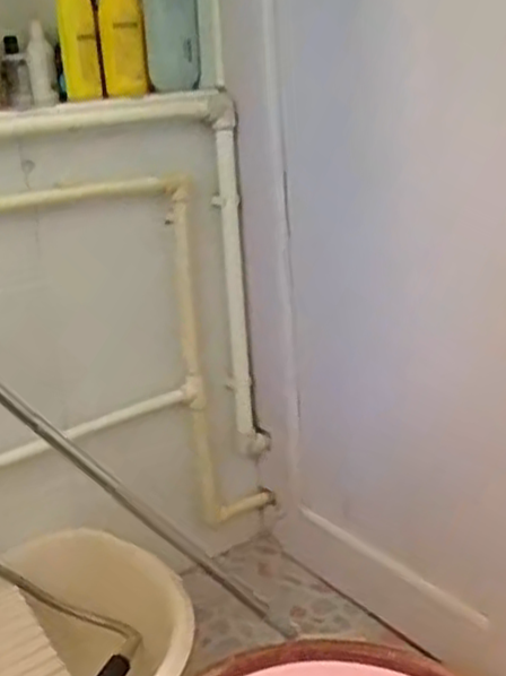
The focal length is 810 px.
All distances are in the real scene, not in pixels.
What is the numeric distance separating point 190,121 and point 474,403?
0.607 meters

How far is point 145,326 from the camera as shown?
1.139m

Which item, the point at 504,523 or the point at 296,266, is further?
the point at 504,523

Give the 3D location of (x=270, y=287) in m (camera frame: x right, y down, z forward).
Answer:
(0.025, -0.074, 1.201)

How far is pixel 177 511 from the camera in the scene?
4.083ft

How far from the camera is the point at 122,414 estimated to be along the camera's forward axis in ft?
3.831

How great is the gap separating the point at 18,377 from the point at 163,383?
20.8 cm

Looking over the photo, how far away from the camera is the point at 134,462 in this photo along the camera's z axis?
1195 millimetres

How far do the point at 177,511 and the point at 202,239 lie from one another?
42.3 centimetres

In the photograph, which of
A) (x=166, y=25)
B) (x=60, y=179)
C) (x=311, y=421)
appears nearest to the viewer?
(x=60, y=179)

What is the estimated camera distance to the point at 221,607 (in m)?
1.184

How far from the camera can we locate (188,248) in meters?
1.146

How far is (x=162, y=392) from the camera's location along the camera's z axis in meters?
1.173

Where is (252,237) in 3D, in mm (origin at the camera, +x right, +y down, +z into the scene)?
(-2, -144, 1182)

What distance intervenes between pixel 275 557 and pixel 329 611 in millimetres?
172

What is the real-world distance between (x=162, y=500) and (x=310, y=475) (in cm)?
26.0

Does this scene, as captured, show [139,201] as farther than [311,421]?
No

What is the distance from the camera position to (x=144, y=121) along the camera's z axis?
1006 millimetres

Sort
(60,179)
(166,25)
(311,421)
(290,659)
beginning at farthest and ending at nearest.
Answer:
(311,421), (166,25), (60,179), (290,659)

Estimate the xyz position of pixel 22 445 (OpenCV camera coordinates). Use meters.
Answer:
(-0.271, 0.127, 0.927)

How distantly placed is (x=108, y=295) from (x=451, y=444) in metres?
0.616

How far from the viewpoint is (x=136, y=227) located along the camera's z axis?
1079mm

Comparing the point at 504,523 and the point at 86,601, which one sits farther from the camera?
the point at 504,523
